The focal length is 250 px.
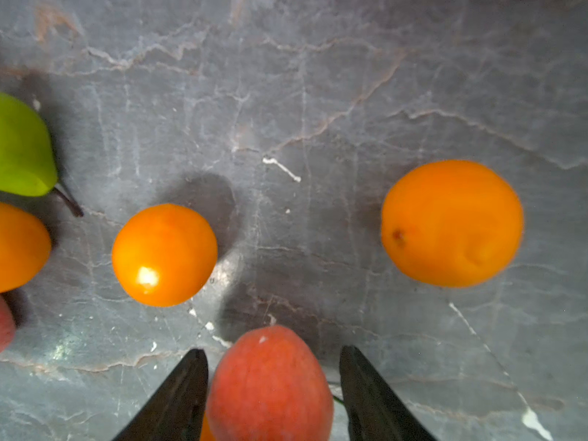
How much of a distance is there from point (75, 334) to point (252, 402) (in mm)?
103

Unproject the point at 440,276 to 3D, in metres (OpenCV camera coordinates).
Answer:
(0.038, 0.014, 0.068)

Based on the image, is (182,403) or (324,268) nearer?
(182,403)

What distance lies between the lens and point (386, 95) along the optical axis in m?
0.084

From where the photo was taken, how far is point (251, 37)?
0.082m

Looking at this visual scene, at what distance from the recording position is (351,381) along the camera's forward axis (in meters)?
0.086

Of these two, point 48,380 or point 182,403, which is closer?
point 182,403

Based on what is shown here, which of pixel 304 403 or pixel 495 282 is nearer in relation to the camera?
pixel 304 403

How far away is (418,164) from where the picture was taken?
8.8cm

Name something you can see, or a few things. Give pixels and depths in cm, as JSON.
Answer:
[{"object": "scattered fruit", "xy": [163, 255], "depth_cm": 7.1}]

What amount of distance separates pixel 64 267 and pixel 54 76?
75 millimetres

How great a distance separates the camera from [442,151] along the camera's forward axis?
87 millimetres

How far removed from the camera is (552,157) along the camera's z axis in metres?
0.085

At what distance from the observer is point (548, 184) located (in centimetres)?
8.7

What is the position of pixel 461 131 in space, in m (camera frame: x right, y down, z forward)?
(0.054, -0.027, 0.085)

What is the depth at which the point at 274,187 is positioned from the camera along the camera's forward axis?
92 mm

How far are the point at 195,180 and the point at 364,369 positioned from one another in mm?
85
